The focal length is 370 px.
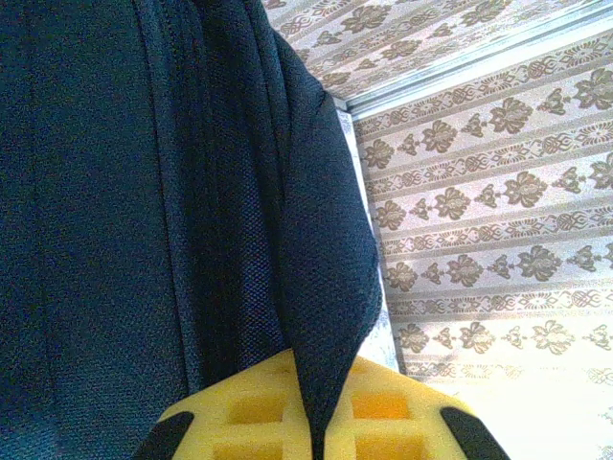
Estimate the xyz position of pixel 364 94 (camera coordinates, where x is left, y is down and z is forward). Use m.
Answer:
(-0.120, -0.299, 0.816)

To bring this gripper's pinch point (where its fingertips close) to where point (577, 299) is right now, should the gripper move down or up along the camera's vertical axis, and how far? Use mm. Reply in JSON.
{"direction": "down", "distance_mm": 90}

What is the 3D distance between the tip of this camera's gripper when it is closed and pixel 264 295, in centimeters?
2.2

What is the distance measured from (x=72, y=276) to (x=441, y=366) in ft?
2.764

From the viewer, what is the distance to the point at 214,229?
0.346 feet

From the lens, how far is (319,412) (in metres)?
0.066

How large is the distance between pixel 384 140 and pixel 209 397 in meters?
0.824

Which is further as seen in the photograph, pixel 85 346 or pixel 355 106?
pixel 355 106

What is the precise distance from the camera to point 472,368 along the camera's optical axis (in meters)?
0.776

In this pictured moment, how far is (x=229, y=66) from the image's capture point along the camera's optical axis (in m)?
0.111

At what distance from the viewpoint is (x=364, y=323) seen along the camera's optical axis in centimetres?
7.2

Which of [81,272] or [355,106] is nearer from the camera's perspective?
[81,272]

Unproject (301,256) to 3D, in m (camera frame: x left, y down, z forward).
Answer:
(0.002, 0.006, 0.083)

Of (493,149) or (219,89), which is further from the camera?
(493,149)

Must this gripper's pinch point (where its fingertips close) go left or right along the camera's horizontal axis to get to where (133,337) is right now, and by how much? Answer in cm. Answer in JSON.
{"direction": "left", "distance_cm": 4.8}

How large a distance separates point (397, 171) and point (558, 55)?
0.350 metres

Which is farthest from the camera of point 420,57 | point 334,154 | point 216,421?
point 420,57

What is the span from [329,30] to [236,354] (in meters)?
0.541

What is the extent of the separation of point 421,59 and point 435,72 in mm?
56

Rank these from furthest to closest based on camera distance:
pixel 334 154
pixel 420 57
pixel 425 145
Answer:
pixel 425 145 > pixel 420 57 > pixel 334 154

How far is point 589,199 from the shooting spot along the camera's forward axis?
2.107 ft

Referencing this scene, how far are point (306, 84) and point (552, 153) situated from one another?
0.718m

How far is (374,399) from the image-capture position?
0.072 m

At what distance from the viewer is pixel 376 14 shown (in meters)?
0.515

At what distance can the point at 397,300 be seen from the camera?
0.854 metres

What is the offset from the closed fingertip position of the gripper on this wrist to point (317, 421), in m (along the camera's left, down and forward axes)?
(0.000, -0.001, -0.029)

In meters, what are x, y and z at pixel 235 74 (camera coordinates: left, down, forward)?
(0.022, -0.046, 0.110)
